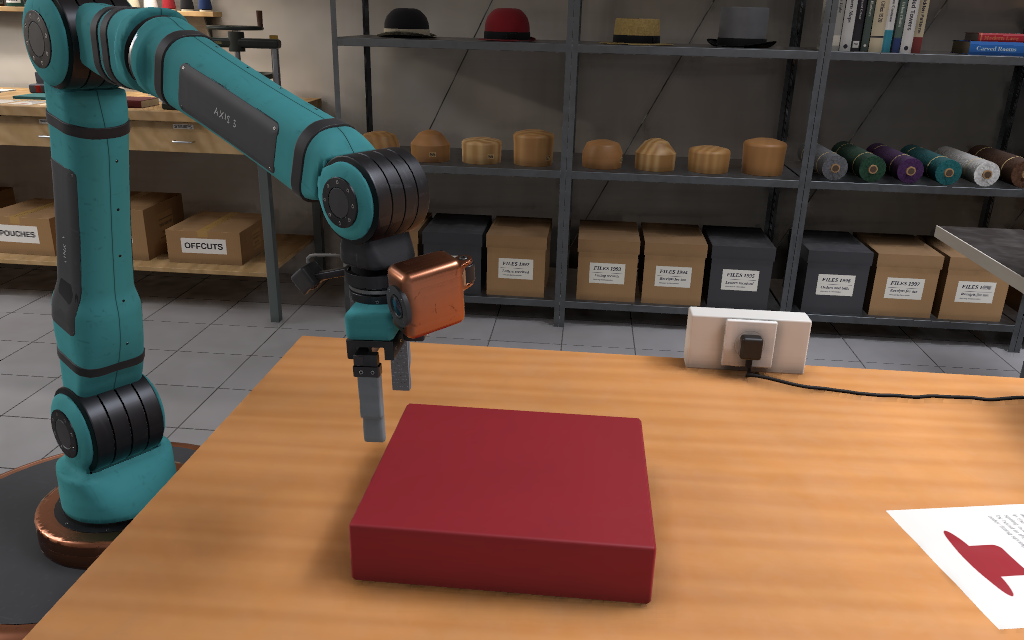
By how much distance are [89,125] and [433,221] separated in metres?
2.611

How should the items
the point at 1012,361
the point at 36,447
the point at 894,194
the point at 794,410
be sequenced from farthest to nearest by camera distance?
the point at 894,194 > the point at 1012,361 > the point at 36,447 > the point at 794,410

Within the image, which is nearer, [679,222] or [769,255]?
[769,255]

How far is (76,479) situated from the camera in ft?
4.153

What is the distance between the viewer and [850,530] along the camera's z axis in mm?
968

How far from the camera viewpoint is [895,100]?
11.823ft

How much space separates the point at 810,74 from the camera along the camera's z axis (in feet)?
11.810

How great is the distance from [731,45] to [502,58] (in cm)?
104.1

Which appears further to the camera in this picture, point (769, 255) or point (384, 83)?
point (384, 83)

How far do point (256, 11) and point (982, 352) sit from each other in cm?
334.7

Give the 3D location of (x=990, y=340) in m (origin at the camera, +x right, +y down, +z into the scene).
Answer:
(2.072, 0.089, 3.514)

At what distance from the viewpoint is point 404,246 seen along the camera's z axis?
2.625ft

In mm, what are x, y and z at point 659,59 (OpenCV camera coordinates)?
(661, -1168, 3637)

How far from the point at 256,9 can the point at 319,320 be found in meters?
1.478

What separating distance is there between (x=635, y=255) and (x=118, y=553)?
276.3 centimetres

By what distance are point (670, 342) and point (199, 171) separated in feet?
8.016

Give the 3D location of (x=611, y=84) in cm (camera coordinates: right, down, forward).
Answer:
(45.3, -107.2, 369.4)

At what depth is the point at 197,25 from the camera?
12.390 ft

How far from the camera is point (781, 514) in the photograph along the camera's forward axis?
3.268 feet

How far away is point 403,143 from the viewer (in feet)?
12.720

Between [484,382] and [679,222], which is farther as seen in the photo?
[679,222]

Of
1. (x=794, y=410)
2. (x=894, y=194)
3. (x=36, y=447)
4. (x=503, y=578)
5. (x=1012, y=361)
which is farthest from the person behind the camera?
(x=894, y=194)

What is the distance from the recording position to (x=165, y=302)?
3.711 m
